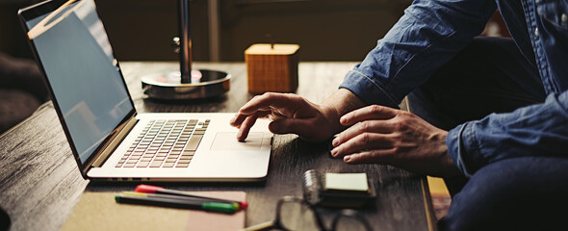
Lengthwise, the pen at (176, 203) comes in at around 6 inches.
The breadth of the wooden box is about 4 inches.
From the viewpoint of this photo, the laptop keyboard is 43 inches away.
